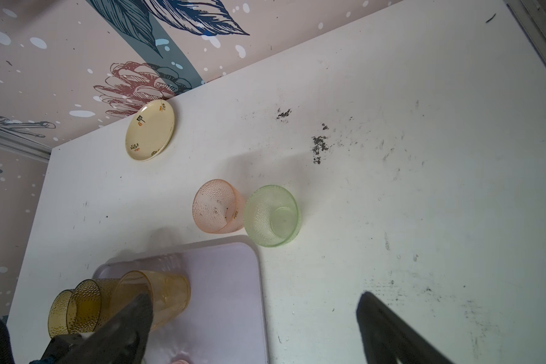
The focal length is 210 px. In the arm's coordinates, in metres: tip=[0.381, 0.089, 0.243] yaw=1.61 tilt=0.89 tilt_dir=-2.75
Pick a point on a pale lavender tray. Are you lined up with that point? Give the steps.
Pale lavender tray: pixel (216, 335)
Spot straight below the gripper: (320, 279)
Gap right in the image ≈ -0.163 m
Gap up in the image ≈ -0.080 m
Image right, in the arm's axes = (cos(yaw), sin(yaw)) = (cos(1.61), sin(1.61)) = (-0.039, 0.999)
Image up, in the arm's axes = (-sin(yaw), cos(yaw)) = (-0.999, -0.039)
Move = gap right × image right + gap up × image up = -0.163 × (-0.039, 0.999) + (-0.080) × (-0.999, -0.039) = (0.086, -0.160) m
Target = tip + move = (0.381, 0.089) + (0.086, -0.160) = (0.467, -0.071) m
Distance to move = √(0.086² + (-0.160)²) = 0.182 m
Lined up (within 0.02 m)? 0.182 ≥ 0.02, so no
